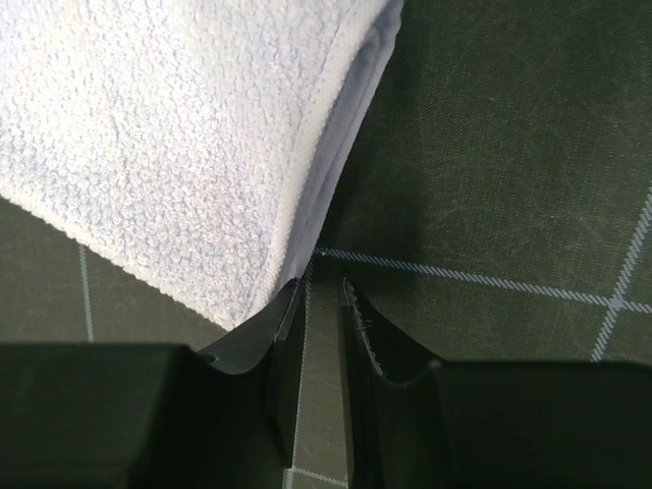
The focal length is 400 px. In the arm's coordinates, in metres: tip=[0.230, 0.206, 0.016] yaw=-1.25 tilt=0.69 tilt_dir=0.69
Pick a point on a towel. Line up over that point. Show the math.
Towel: at (177, 132)
Going straight down, the gripper lands at: (324, 287)
Error right in the picture ≈ -0.053 m
Error up in the picture ≈ 0.058 m
Picture right, in the arm's axes = (cos(yaw), sin(yaw)) = (cos(-1.25), sin(-1.25)) = (0.315, -0.949)
Picture up, in the arm's axes = (-sin(yaw), cos(yaw)) = (0.949, 0.315)
Move = error right × picture right + error up × picture up = -0.053 × (0.315, -0.949) + 0.058 × (0.949, 0.315) = (0.038, 0.069) m
Goal = tip + move = (0.230, 0.206) + (0.038, 0.069) = (0.268, 0.275) m
Length of the move = √(0.038² + 0.069²) = 0.079 m
Lined up before the move (within 0.02 m)? 0.079 ≥ 0.02, so no
